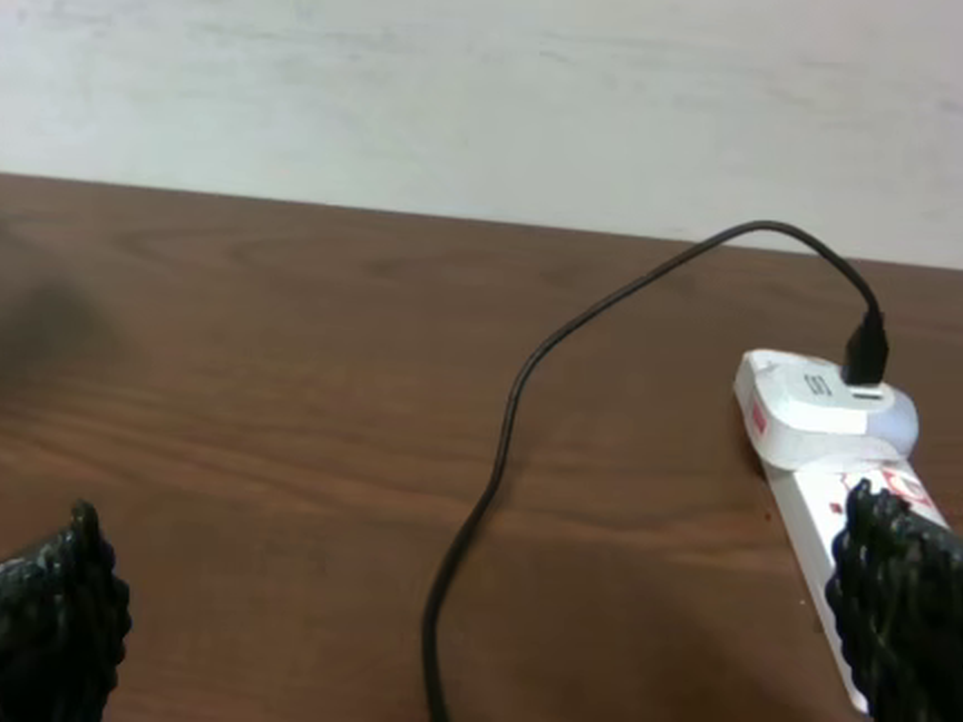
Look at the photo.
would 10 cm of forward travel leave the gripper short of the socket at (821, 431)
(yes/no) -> yes
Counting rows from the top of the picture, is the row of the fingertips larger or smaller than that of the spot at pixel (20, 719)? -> smaller
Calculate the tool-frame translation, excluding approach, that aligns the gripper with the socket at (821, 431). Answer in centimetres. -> right 15.8; down 10.7
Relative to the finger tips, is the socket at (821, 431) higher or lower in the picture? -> higher
